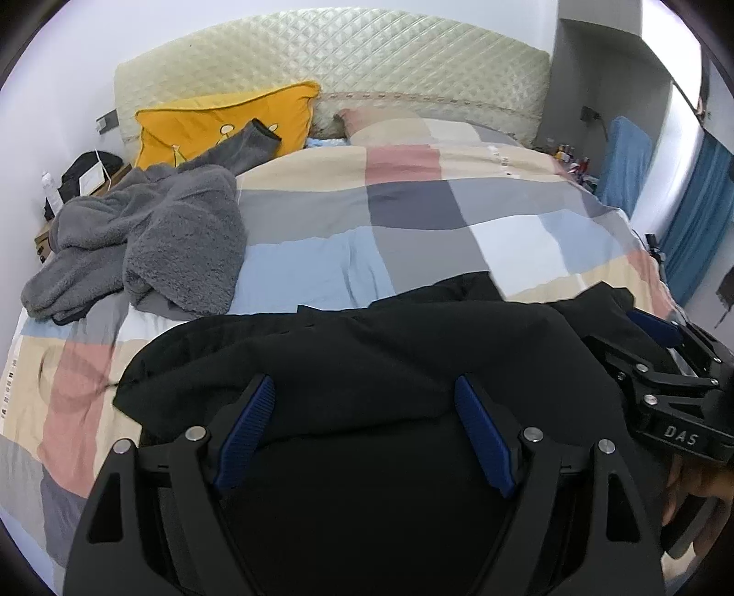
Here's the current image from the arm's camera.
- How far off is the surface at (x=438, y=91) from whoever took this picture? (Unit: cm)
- about 77.6 centimetres
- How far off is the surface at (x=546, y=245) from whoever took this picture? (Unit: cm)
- about 43.9 centimetres
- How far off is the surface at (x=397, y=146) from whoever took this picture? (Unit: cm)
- about 59.5 centimetres
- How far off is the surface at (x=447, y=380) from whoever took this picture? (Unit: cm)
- about 12.0 centimetres
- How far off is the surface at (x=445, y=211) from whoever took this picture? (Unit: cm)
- about 50.0 centimetres
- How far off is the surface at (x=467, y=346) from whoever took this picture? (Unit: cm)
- about 12.4 centimetres
